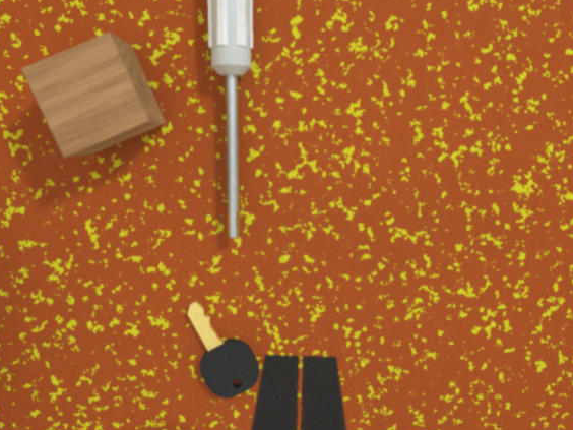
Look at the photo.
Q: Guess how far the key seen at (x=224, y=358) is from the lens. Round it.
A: 23cm
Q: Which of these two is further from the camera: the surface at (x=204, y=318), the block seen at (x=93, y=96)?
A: the surface at (x=204, y=318)
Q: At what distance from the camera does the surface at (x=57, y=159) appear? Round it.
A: 22cm
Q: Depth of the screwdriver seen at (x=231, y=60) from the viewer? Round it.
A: 20cm
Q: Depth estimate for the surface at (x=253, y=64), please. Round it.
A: 22cm
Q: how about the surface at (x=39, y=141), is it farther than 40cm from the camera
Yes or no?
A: no
